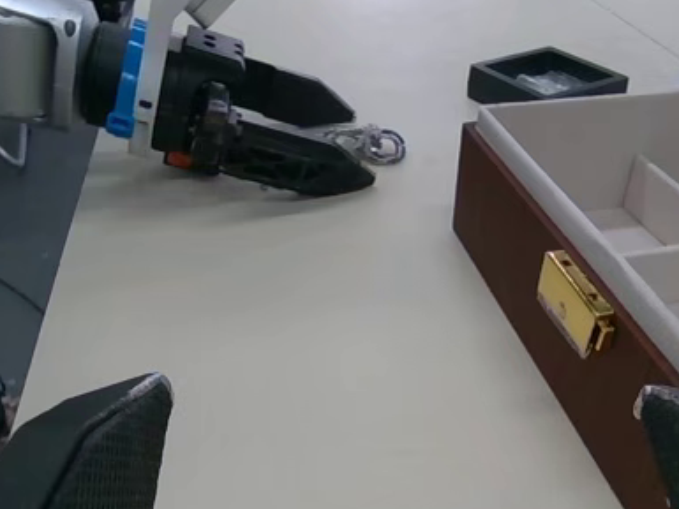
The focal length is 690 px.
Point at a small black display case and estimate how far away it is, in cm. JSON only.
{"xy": [570, 76], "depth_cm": 43.3}
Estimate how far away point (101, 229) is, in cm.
31.4
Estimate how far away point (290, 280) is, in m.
0.286
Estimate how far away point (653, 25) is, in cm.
54.0
